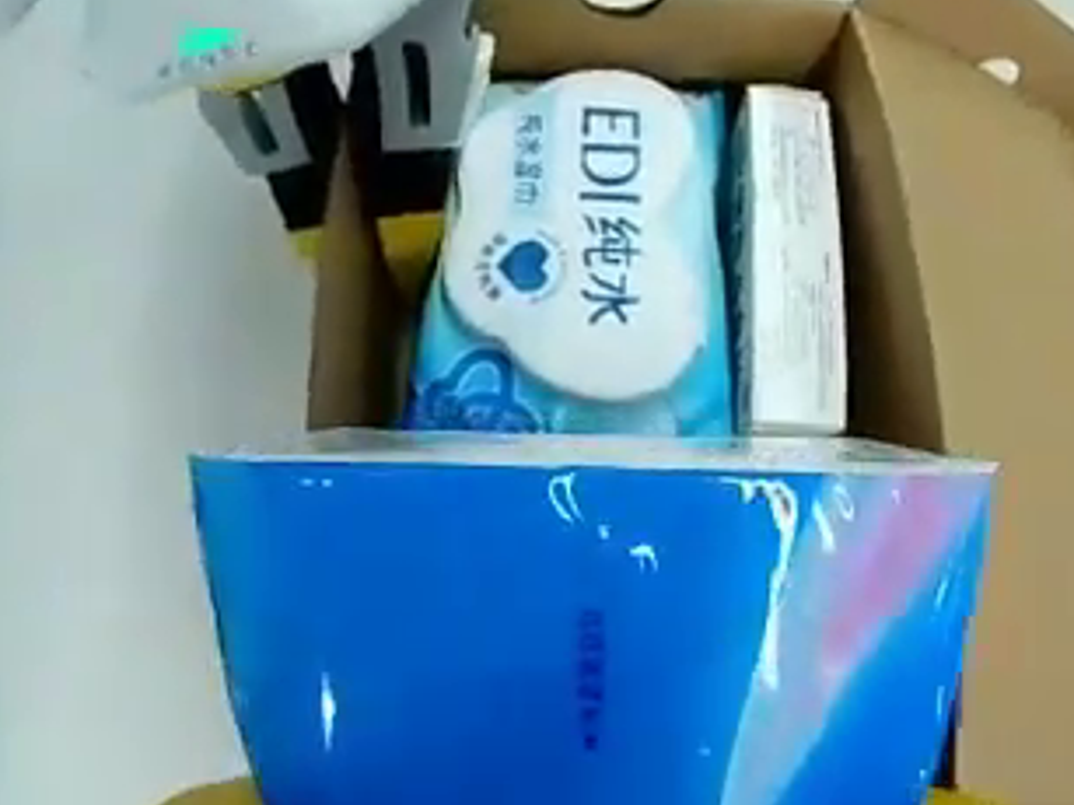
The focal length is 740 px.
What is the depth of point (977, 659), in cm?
15.7
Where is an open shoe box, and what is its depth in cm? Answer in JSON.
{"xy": [1037, 418], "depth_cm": 18.3}
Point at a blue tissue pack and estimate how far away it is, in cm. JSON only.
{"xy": [589, 799], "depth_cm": 7.3}
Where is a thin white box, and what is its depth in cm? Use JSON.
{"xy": [792, 257], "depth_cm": 20.2}
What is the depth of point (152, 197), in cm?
26.8
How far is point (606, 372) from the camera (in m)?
0.20
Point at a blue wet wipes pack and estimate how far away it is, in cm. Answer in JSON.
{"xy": [571, 257], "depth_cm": 20.1}
